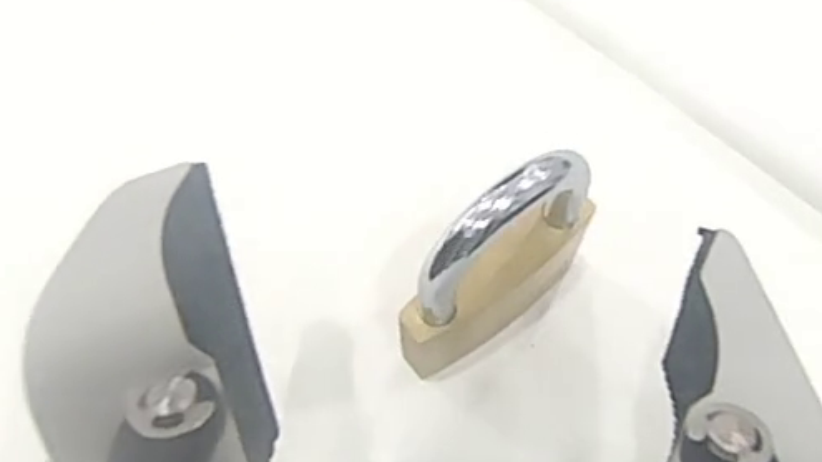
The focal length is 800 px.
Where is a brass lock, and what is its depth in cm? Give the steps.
Location: (515, 240)
Endpoints: (404, 352), (588, 168)
Size in pixels = sqrt((588 - 404)^2 + (352 - 168)^2) = 260 px
Actual size ≈ 5.0 cm
Distance from the camera = focal length * actual size / size in pixels = 800 * 5.0 / 260 = 15.4 cm
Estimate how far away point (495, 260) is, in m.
0.142
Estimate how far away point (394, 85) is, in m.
0.203
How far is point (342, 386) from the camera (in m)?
0.175
